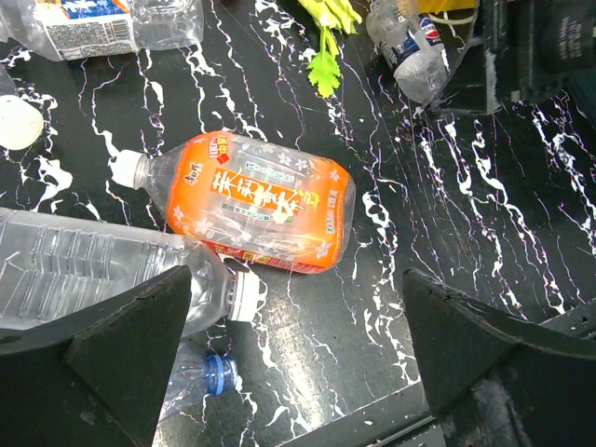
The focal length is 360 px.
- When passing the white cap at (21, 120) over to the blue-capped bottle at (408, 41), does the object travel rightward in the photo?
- Yes
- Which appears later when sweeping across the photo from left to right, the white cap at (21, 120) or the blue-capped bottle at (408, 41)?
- The blue-capped bottle
